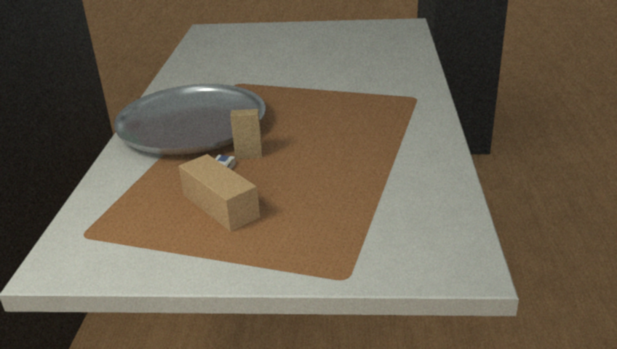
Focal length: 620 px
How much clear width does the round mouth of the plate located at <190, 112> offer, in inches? 10 inches
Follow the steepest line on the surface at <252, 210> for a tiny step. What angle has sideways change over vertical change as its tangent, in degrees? 0°
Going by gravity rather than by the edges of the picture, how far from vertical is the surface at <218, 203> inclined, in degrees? 0°
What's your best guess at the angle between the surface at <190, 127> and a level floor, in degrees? 0°
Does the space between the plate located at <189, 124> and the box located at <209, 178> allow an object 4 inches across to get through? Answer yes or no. no
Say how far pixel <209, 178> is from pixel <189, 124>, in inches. 11 inches
